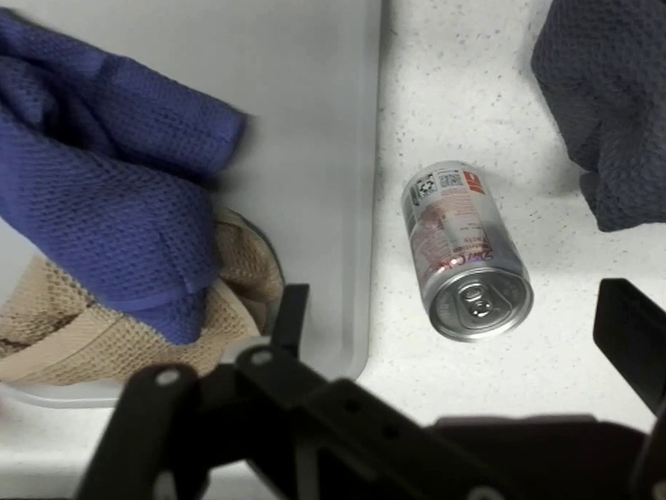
* **range to the spot at (x=35, y=270):** 34.0 centimeters
* **farther of the spot at (x=95, y=440) and the spot at (x=245, y=110):** The spot at (x=95, y=440)
* **distance camera to the spot at (x=261, y=68):** 29.2 centimeters
* **the spot at (x=471, y=219) camera depth:** 27.9 centimeters
* **est. distance the spot at (x=35, y=270) to the spot at (x=245, y=54):** 19.0 centimeters
* **estimated depth of the spot at (x=245, y=54):** 28.7 centimeters
* **sensor-to-spot at (x=233, y=133) distance:** 30.1 centimeters
* **line length the spot at (x=245, y=110) to the spot at (x=233, y=133):** 1.6 centimeters
